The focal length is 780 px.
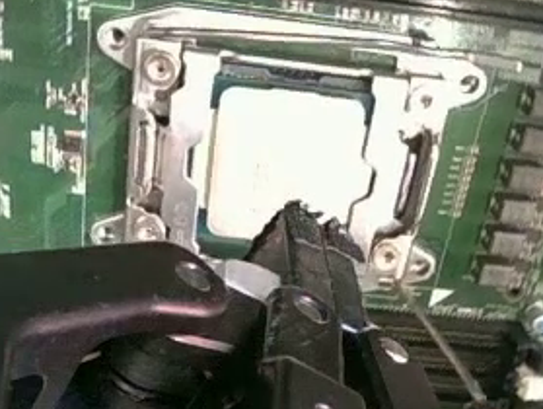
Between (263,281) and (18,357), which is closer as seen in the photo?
(18,357)

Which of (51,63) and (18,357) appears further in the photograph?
(51,63)

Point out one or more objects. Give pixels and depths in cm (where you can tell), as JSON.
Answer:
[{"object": "cpu cover", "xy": [152, 127], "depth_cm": 20.7}, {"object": "thin wire lever", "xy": [446, 345]}]

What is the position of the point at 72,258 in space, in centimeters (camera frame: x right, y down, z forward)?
(-2.6, 0.7, 9.9)

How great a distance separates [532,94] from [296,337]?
12.8 centimetres

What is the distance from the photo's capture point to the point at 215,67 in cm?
20.1

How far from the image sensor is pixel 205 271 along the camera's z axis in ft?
0.38

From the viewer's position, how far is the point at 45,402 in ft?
0.30

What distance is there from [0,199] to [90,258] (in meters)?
0.13

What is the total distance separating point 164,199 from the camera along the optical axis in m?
0.21

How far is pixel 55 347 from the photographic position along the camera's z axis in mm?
88

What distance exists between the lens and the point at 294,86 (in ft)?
0.68

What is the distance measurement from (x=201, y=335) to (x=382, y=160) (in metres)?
0.11

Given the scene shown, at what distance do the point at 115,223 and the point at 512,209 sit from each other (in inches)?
4.46

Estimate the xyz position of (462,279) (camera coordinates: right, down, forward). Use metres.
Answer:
(0.058, 0.023, 0.237)

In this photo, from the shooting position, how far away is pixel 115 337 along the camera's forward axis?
0.338 feet

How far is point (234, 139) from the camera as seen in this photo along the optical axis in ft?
0.68
